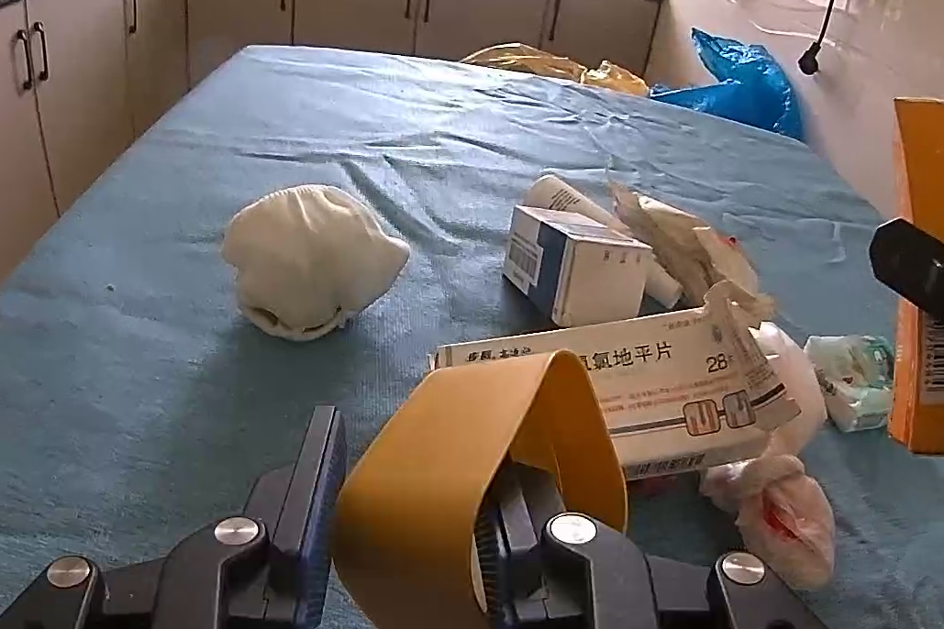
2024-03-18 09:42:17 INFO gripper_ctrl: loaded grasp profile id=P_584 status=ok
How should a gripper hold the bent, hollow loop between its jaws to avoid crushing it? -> Gently, with light pressure
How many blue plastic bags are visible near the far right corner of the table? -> Just one
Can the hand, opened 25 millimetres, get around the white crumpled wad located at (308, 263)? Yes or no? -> No.
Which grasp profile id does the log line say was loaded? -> The loaded grasp profile id was P_584.
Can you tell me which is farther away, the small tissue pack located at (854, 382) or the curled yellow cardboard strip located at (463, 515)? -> The small tissue pack.
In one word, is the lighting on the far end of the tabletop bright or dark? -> Bright
